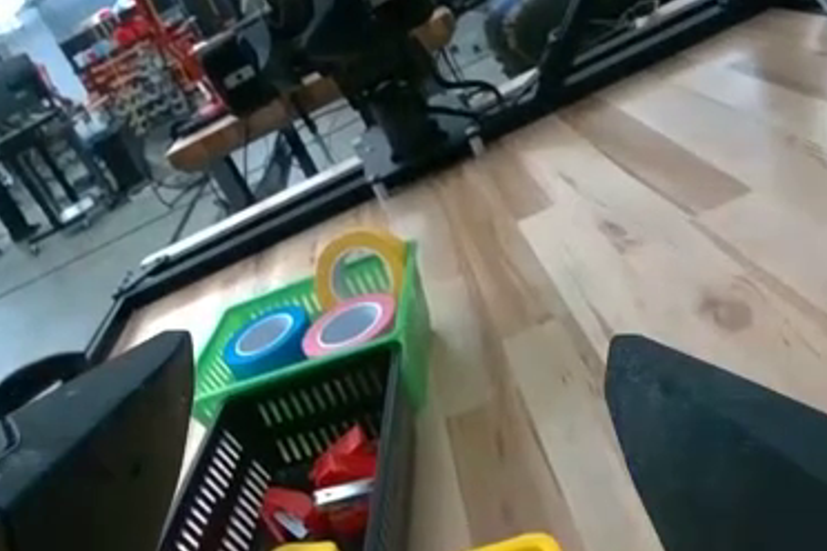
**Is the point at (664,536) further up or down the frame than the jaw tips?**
down

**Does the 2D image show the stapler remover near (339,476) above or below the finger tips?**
below

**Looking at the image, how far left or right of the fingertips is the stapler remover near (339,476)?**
left 1.4 cm

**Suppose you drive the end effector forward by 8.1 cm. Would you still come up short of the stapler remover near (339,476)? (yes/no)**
yes

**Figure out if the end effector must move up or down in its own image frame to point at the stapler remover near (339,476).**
down

